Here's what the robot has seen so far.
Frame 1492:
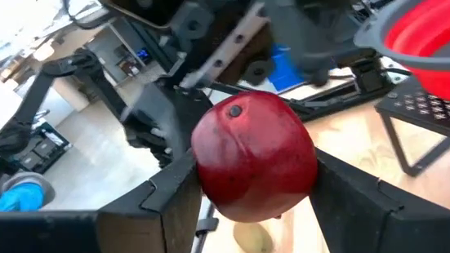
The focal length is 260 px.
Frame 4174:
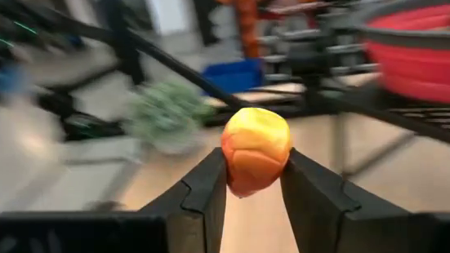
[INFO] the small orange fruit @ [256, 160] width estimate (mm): 25
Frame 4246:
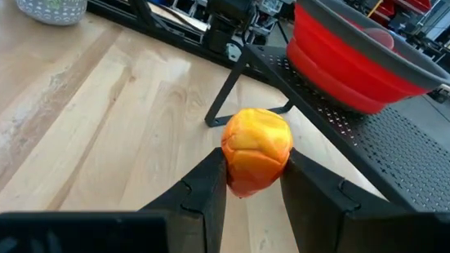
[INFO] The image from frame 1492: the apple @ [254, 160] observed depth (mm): 79
